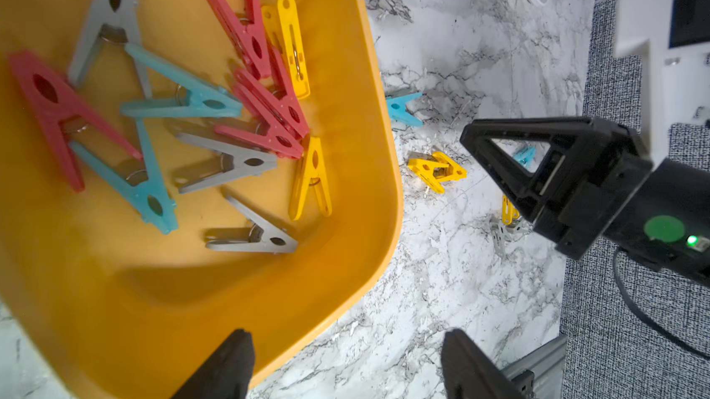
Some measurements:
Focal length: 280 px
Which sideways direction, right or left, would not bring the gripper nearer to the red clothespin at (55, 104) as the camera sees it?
right

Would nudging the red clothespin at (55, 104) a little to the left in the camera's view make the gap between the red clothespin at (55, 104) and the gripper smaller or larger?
larger

